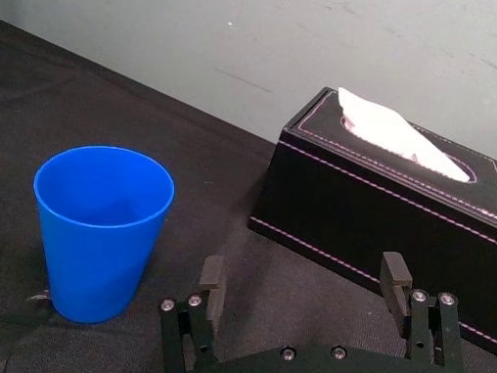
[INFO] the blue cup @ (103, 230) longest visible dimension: 9.5 centimeters
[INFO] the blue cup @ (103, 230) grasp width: 5.6 centimeters
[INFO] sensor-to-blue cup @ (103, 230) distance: 16.6 centimeters
